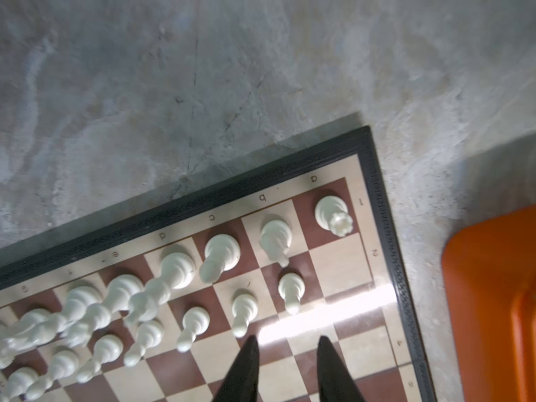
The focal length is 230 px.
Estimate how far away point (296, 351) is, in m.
0.15
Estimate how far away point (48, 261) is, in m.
0.14
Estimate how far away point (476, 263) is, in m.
0.13
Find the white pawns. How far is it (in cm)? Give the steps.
Pixel: (290, 290)
Endpoints: (285, 273), (299, 307)
Apparent size = sqrt((299 - 285)^2 + (307 - 273)^2) = 37 px
True size: about 2.0 cm
Depth = focal length * true size / apparent size = 230 * 2.0 / 37 = 12.4 cm
